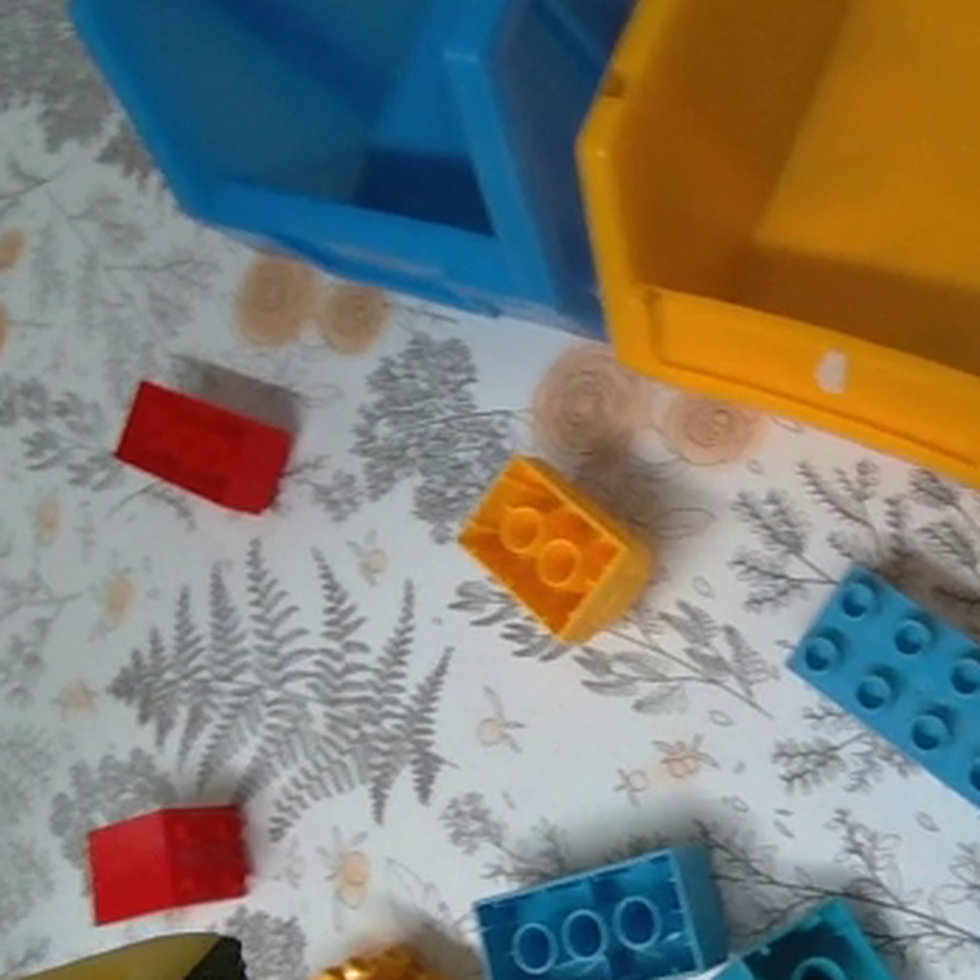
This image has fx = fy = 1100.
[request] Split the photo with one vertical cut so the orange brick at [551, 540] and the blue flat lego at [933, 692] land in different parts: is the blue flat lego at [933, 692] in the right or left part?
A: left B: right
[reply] B
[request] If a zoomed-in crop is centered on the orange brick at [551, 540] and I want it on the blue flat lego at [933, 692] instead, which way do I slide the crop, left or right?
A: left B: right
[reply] B
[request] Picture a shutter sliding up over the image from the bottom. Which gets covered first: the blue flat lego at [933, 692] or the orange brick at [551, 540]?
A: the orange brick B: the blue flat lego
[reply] B
